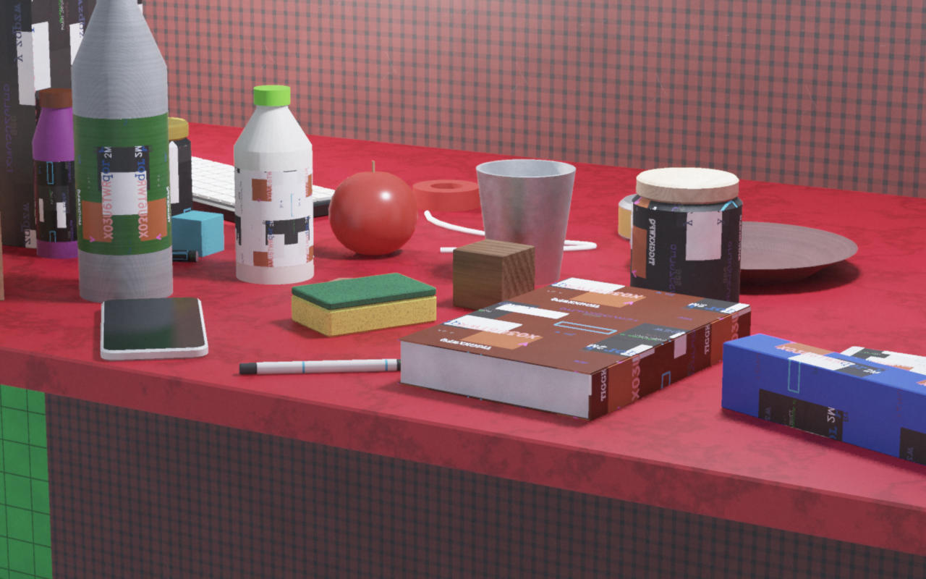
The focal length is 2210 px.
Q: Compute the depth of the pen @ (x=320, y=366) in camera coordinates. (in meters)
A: 1.57 meters
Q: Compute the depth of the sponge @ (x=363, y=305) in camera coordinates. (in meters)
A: 1.68 meters
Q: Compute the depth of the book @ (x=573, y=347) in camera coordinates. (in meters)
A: 1.52 meters
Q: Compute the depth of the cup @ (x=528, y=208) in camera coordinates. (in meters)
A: 1.81 meters
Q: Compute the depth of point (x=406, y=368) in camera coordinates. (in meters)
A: 1.54 meters
